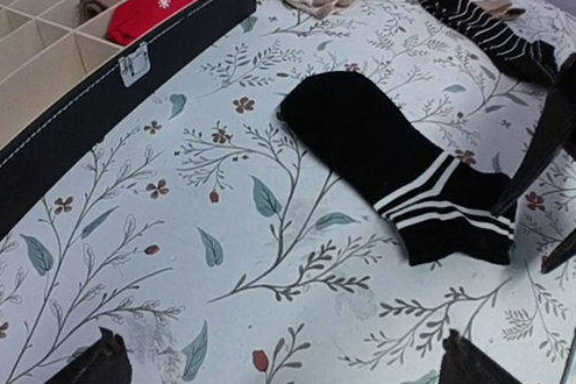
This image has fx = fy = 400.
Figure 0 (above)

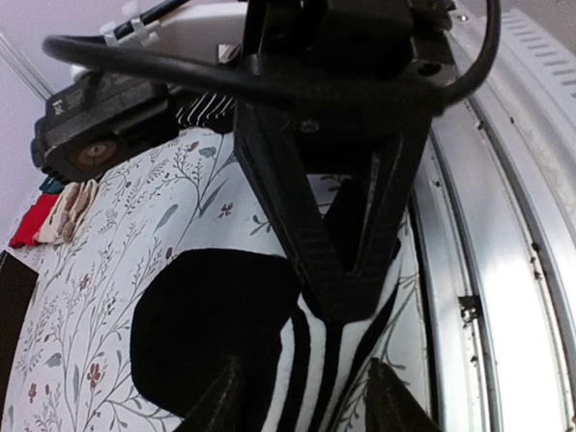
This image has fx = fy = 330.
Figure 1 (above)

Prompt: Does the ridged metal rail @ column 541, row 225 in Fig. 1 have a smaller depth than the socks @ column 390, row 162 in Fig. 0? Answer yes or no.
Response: yes

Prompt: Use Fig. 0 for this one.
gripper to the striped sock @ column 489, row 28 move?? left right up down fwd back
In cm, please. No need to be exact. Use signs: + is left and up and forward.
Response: [-24, +6, +36]

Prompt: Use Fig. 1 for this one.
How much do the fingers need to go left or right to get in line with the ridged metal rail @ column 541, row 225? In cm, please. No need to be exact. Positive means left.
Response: -9

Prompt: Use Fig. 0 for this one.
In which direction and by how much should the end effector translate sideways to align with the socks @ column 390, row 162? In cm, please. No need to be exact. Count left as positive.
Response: -7

